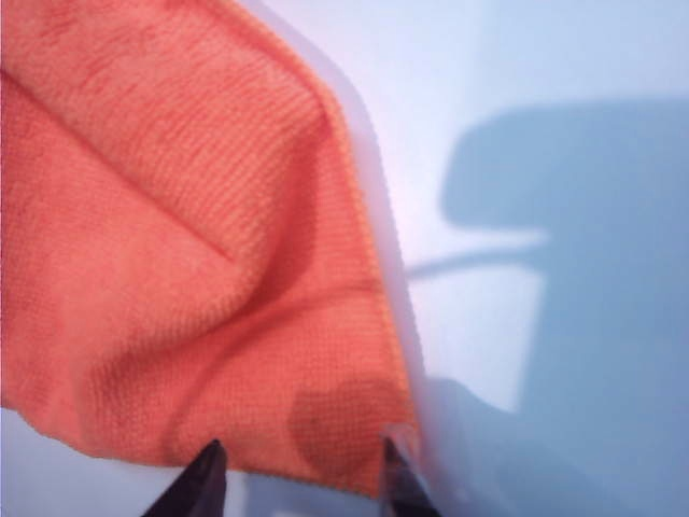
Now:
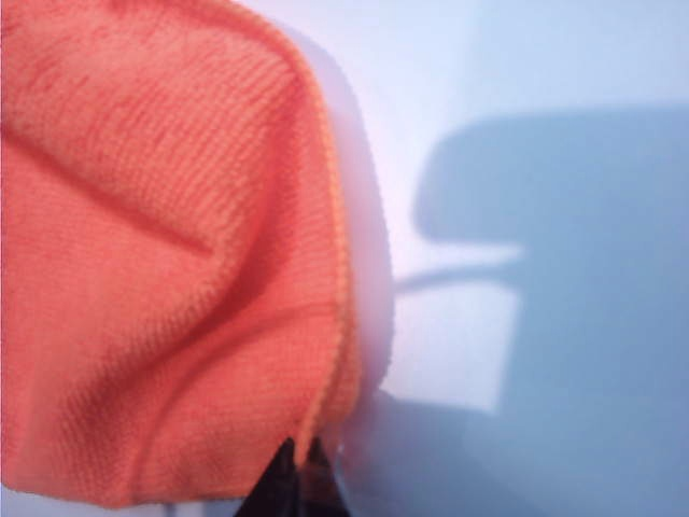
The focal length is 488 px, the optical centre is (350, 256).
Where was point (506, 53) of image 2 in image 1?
out of view
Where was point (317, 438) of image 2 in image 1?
on the gripper
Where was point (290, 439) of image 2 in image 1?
on the gripper
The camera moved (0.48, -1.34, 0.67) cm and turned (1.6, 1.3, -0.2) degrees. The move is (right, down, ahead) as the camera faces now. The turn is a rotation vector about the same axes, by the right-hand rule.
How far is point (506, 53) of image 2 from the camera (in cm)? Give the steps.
Same point in image 1: out of view, so can't triangulate
Depth by eye ~ 10.2 cm
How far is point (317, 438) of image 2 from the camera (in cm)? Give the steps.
Same point in image 1: it moves with the camera, so can't triangulate
Depth by eye ~ 9.3 cm
